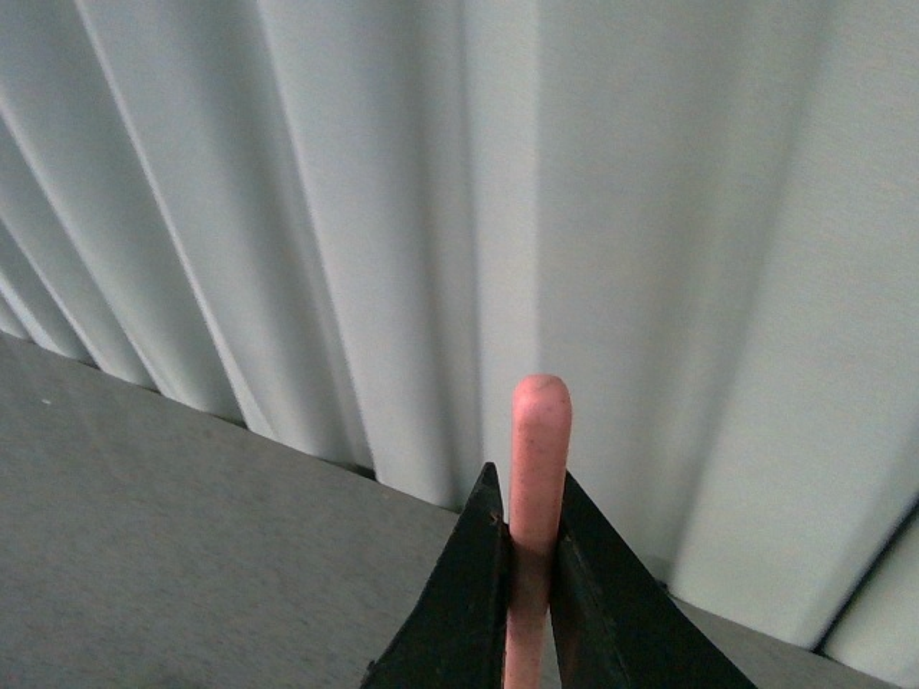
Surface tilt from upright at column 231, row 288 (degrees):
4
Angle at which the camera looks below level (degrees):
36
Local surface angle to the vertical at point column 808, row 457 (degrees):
4
